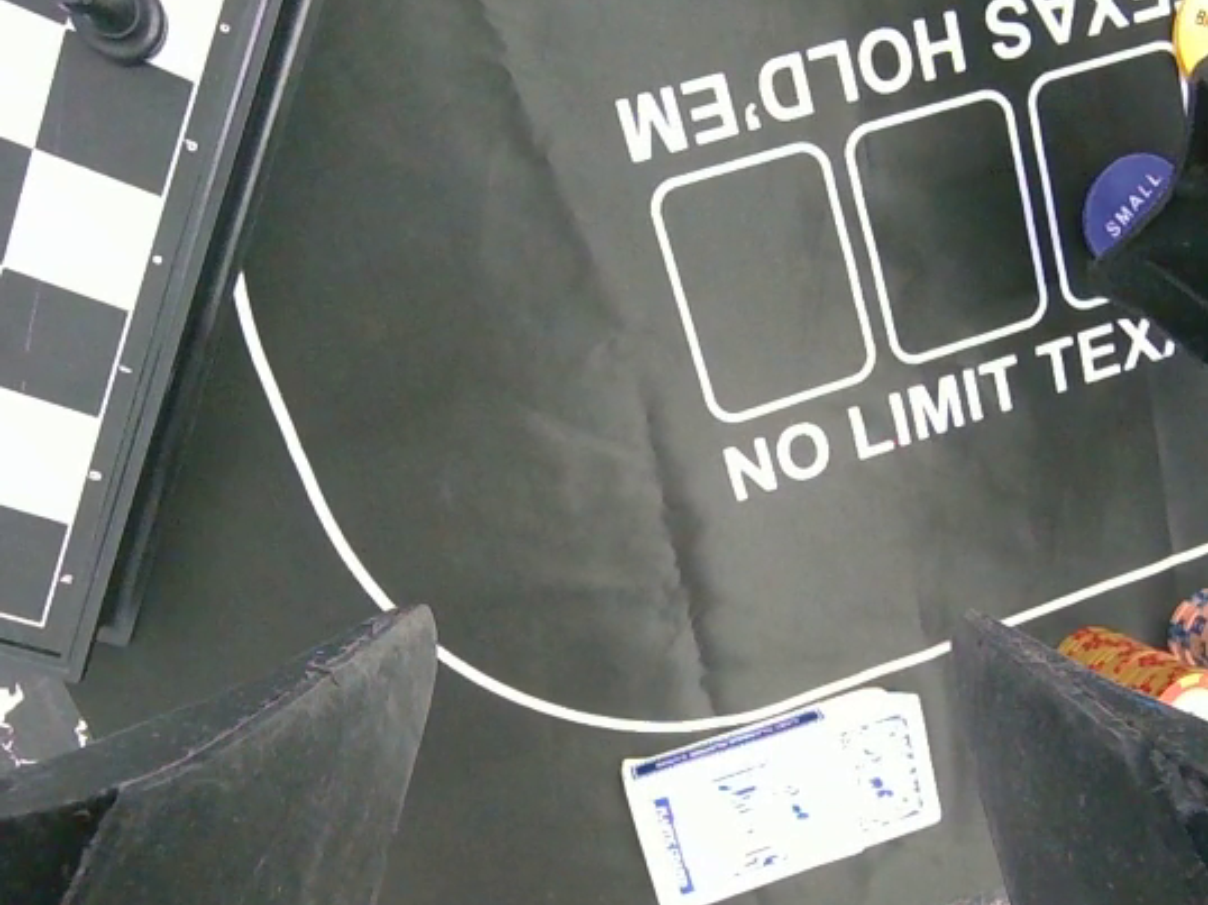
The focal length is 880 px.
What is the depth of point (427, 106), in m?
0.305
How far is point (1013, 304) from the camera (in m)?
0.363
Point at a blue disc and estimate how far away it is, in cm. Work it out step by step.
Position in the image: (1135, 180)
Opposite edges: (1085, 232), (1159, 158)
Apparent span = √((1159 - 1085)² + (232 - 158)²) = 105 px
Actual span ≈ 4.4 cm
Distance = focal length × actual span / apparent span = 880 × 4.4 / 105 = 36.9 cm
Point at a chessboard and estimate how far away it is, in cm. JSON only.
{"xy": [126, 162], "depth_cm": 26.0}
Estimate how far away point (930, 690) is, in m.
0.394
